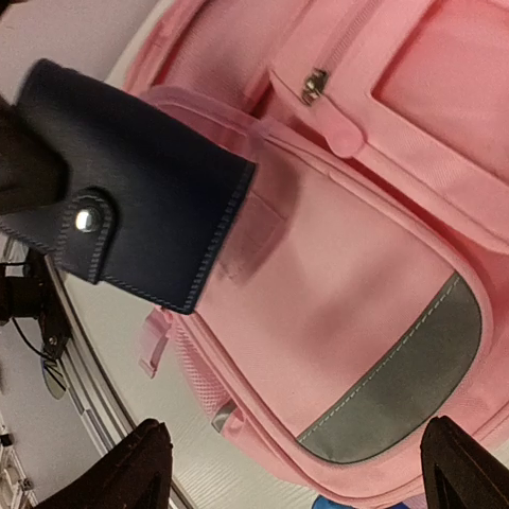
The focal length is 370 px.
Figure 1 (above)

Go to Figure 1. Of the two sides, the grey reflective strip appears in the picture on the right.
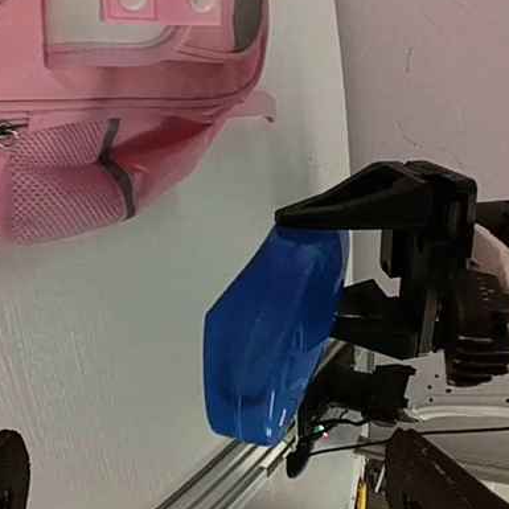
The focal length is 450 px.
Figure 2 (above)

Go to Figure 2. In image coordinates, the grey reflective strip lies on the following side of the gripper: left.
